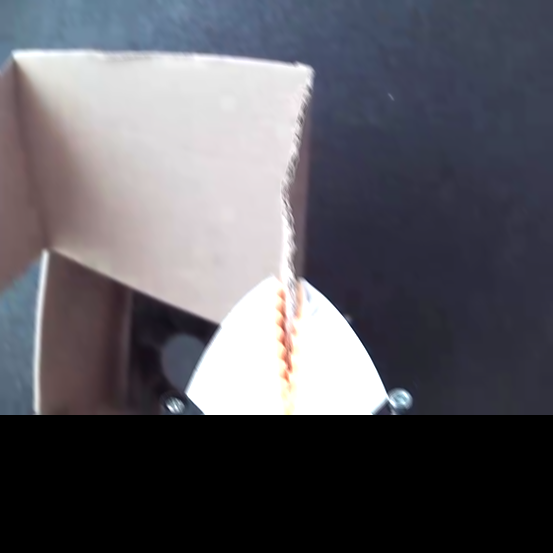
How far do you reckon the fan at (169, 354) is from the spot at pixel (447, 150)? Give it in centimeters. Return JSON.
{"estimate_cm": 23.6}

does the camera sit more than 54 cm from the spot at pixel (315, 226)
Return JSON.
{"estimate": false}

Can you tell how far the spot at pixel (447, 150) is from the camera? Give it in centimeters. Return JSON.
{"estimate_cm": 27.1}

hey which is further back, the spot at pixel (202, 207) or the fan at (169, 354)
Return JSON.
{"estimate": "fan at (169, 354)"}

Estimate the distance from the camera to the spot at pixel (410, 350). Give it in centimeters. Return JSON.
{"estimate_cm": 27.0}

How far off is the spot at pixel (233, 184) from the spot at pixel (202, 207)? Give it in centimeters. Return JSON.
{"estimate_cm": 1.8}

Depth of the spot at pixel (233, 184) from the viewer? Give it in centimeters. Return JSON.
{"estimate_cm": 17.3}

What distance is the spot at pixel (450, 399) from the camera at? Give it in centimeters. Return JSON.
{"estimate_cm": 25.8}

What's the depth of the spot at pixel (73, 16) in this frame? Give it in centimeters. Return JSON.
{"estimate_cm": 39.3}

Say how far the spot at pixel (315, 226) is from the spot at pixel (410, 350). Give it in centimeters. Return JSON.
{"estimate_cm": 9.8}

